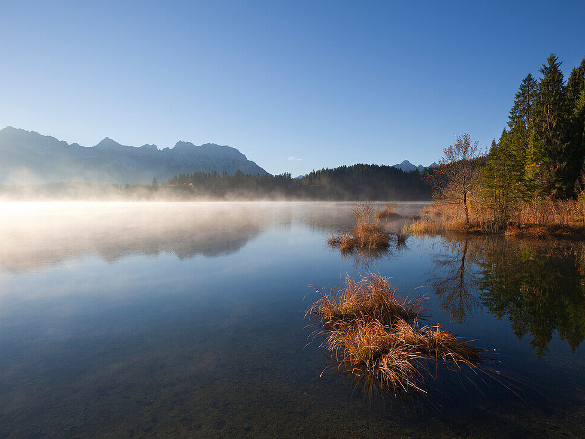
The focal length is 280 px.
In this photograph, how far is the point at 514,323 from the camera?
682 centimetres

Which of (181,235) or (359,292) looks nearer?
(359,292)

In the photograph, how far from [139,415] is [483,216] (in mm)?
26767

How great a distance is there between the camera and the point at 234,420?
12.4 feet

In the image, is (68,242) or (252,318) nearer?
(252,318)

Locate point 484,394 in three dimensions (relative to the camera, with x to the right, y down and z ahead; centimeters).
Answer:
(287, 263, 420)

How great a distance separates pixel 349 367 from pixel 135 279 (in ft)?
29.9

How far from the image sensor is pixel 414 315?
23.5ft

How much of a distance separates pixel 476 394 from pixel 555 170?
145 ft

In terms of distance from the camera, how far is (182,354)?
217 inches

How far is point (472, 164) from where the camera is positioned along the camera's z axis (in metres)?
22.2

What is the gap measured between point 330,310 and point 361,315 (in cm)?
78

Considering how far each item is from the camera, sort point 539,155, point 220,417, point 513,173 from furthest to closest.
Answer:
point 539,155 → point 513,173 → point 220,417

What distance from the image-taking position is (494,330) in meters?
6.48

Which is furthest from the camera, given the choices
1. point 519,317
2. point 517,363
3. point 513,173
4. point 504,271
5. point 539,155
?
point 539,155

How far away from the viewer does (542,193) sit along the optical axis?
104 feet

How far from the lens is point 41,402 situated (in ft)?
13.6

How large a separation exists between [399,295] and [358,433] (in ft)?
16.7

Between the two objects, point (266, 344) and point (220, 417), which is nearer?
point (220, 417)

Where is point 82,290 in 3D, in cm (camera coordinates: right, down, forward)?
(-723, 244, 942)

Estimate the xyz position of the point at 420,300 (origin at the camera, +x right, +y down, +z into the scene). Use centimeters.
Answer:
(363, 230, 792)

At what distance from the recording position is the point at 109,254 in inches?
584

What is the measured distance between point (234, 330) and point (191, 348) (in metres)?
1.12
